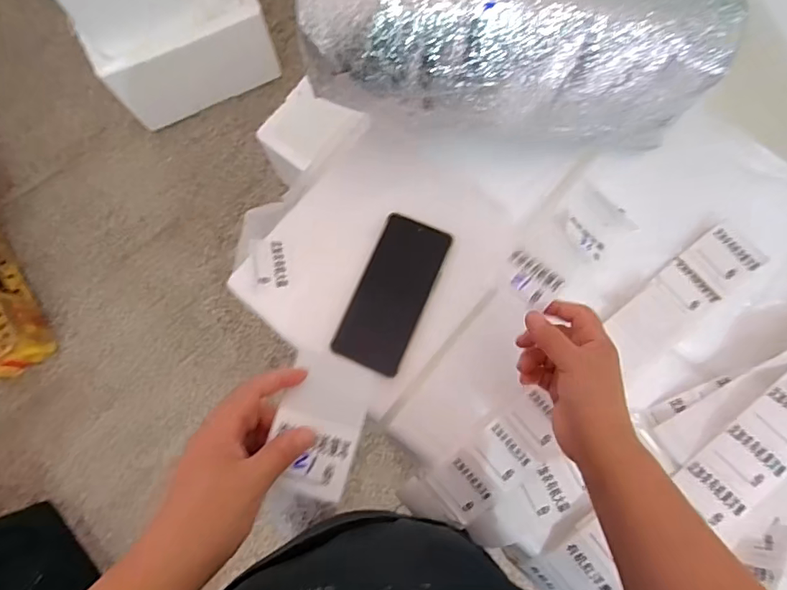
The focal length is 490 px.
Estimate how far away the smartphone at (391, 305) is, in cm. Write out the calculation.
Edge pixels: (424, 223), (360, 364)
Actual span across the line of sight ≈ 16.3 cm
Span in the image = √((424 - 360)² + (364 - 223)²) = 155 px
Depth = focal length × actual span / span in the image = 490 × 16.3 / 155 = 51.5 cm
